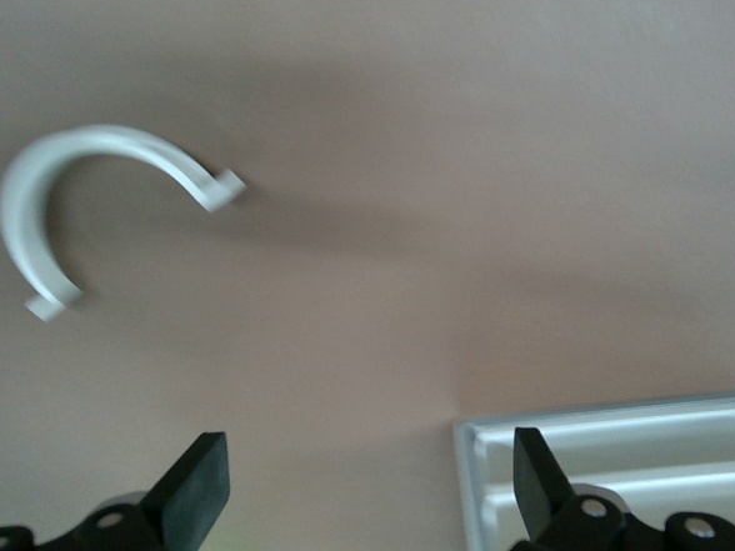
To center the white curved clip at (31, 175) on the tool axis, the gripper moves 10.1 in to the left and 4.1 in up.
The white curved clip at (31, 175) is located 13.2 in from the end effector's fingertips.
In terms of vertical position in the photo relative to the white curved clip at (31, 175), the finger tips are further down.
